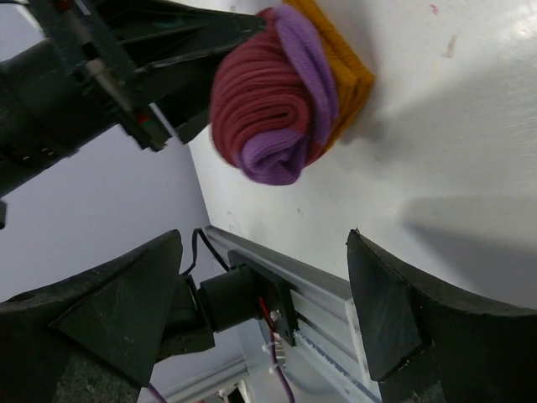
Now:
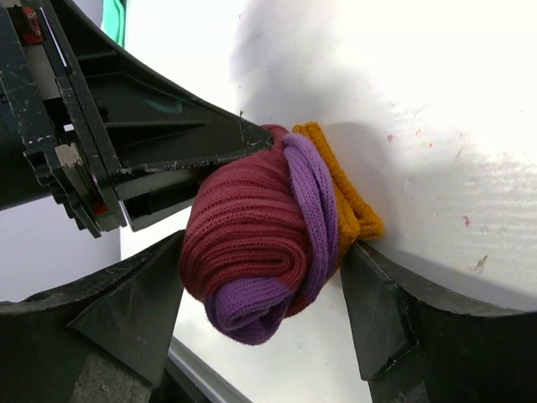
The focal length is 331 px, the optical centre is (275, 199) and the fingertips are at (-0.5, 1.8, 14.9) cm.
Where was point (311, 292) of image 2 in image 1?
[321, 134]
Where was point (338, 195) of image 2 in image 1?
[326, 48]
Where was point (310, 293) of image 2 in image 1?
[321, 135]
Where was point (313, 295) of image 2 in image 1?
[324, 137]
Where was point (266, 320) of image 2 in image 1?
[289, 165]
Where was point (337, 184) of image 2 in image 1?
[326, 38]
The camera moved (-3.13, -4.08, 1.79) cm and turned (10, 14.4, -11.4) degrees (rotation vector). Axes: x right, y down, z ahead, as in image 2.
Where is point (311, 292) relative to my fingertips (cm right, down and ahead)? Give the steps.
Match in image 1: (321, 134)
Lens distortion: small
With the camera's turn undone = (321, 134) rotated by (-10, -14.4, 11.4) degrees = (244, 195)
Parallax in y = 195 − 292 = -97 px
Pixels from centre = 195 − 199 = -4 px
Depth = (focal length × move down − pixels from centre × move ahead) / parallax = (331 × (-4.08) − (-4) × 1.79) / (-97) = (-1350.48 − (-7.16)) / (-97) = -1343.32 / (-97) = 13.8 cm
Right of the camera = (x − centre x) × depth / focal length = (311 − 275) × 13.8 / 331 = 1.5 cm
Down from the camera = (y − centre y) × depth / focal length = (292 − 199) × 13.8 / 331 = 3.9 cm
From the fingertips = (right, down, depth) − fingertips = (1.5, 3.9, 13.8) − (-0.5, 1.8, 14.9) = (2.0, 2.1, -1.1) cm
Between the fingers? maybe
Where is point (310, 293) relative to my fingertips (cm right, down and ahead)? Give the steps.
Match in image 1: (321, 135)
Lens distortion: small
With the camera's turn undone = (321, 135) rotated by (-10, -14.4, 11.4) degrees = (243, 196)
Parallax in y = 196 − 293 = -97 px
Pixels from centre = 196 − 199 = -3 px
Depth = (focal length × move down − pixels from centre × move ahead) / parallax = (331 × (-4.08) − (-3) × 1.79) / (-97) = (-1350.48 − (-5.37)) / (-97) = -1345.11 / (-97) = 13.9 cm
Right of the camera = (x − centre x) × depth / focal length = (310 − 275) × 13.9 / 331 = 1.5 cm
Down from the camera = (y − centre y) × depth / focal length = (293 − 199) × 13.9 / 331 = 3.9 cm
From the fingertips = (right, down, depth) − fingertips = (1.5, 3.9, 13.9) − (-0.5, 1.8, 14.9) = (2.0, 2.1, -1.0) cm
Between the fingers? maybe
